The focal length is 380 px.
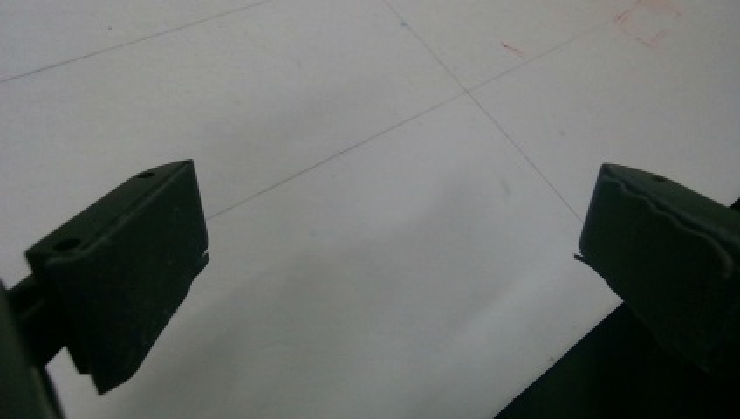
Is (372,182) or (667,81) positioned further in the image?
(667,81)

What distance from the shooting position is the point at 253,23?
0.586 feet

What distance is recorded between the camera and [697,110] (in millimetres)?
194

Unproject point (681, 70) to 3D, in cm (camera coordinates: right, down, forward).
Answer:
(17.0, -7.6, 20.5)

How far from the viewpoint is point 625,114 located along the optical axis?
0.186 meters

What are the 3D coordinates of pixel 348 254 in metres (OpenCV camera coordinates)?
(-0.008, 0.016, 0.137)

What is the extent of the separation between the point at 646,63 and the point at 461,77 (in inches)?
4.33

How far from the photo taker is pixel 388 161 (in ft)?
0.513

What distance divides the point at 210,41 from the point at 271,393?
0.491ft

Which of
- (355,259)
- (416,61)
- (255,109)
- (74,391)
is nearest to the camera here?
(74,391)

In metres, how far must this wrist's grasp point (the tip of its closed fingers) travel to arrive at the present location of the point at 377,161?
0.050

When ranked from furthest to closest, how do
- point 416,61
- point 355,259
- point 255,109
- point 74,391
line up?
point 416,61 > point 255,109 > point 355,259 > point 74,391

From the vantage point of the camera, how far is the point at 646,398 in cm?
12.8

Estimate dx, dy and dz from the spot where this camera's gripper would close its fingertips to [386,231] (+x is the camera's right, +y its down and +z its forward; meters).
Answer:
(0.001, 0.013, 0.035)

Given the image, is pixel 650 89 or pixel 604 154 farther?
pixel 650 89

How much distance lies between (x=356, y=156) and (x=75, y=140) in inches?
4.20

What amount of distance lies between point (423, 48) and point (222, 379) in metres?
0.166

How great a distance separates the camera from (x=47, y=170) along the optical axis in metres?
0.136

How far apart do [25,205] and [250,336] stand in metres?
0.091

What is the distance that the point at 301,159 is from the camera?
151 mm

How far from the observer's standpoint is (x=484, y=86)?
181 mm

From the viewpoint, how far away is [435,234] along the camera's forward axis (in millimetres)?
145

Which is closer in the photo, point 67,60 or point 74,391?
point 74,391

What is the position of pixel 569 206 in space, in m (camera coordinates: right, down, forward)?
(0.084, -0.001, 0.159)

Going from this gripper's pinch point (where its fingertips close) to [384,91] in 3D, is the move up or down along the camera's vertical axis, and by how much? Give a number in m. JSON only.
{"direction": "up", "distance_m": 0.049}

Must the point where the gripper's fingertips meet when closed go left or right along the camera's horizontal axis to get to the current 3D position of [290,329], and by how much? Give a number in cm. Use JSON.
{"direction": "left", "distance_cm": 3.1}

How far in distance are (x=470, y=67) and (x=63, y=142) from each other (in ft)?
0.576
